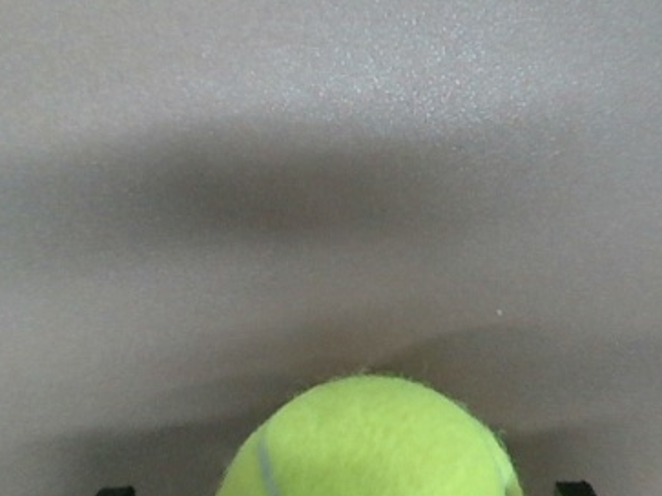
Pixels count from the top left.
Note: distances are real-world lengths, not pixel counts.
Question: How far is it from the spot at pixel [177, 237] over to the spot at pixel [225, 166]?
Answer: 0.8 inches

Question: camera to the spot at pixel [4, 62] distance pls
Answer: 6.9 inches

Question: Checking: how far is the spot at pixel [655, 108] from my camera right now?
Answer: 6.7 inches

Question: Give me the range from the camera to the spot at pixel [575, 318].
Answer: 7.0 inches

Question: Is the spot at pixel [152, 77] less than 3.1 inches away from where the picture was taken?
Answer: Nope

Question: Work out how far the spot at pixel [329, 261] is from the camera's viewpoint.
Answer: 7.0 inches

